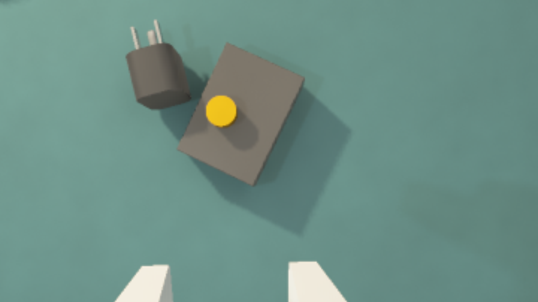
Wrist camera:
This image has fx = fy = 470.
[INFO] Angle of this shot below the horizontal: 86 degrees
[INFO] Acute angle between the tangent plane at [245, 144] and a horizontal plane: 0 degrees
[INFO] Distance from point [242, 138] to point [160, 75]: 2 inches
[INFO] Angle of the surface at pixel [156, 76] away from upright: 89 degrees
